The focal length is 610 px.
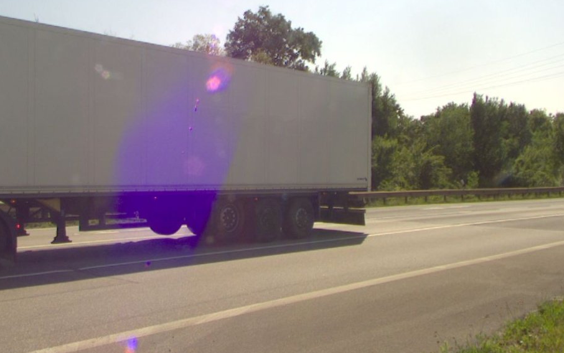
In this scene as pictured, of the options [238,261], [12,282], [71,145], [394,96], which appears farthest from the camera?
[394,96]

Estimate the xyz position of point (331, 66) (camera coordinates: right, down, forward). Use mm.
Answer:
(4029, -9069, 53811)

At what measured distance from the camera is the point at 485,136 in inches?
2797

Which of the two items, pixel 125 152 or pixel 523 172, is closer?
pixel 125 152

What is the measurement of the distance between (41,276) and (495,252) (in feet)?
30.0

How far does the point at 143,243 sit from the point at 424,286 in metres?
6.99

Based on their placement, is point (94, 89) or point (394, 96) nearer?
point (94, 89)

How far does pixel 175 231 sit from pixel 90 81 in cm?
528

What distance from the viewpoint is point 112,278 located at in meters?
8.94

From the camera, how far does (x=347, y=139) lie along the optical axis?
1678 centimetres

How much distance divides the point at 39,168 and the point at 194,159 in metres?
3.58

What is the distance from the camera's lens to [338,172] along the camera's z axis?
16.5 meters

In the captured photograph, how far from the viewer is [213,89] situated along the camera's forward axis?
42.5 ft

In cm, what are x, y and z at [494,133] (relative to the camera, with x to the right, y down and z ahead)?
(2239, -447, 7142)

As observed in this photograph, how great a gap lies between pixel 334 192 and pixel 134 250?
6.52 metres

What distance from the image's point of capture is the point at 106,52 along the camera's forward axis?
10.8m

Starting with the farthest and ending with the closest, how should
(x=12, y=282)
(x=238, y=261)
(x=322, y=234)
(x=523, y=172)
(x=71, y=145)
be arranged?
(x=523, y=172) → (x=322, y=234) → (x=238, y=261) → (x=71, y=145) → (x=12, y=282)

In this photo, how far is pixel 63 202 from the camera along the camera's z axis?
10348 millimetres

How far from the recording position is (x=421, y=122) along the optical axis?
74.5 meters

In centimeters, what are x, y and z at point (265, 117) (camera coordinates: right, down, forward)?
(-42, -131, 1423)

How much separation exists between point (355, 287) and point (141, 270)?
11.4 ft

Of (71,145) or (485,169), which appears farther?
(485,169)

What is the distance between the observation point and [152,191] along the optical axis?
38.4 ft
